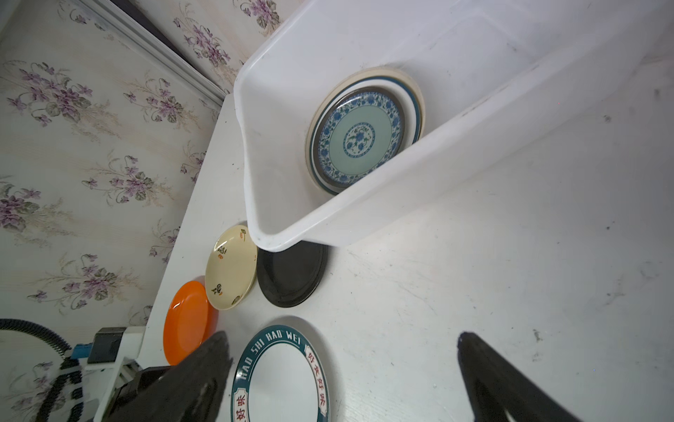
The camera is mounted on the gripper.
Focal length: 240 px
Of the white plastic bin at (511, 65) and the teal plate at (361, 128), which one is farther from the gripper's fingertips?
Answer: The white plastic bin
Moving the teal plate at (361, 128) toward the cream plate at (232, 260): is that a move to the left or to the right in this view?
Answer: Left
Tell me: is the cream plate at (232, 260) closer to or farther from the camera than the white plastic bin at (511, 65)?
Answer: Farther
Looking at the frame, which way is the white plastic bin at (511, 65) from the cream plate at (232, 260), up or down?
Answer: Up
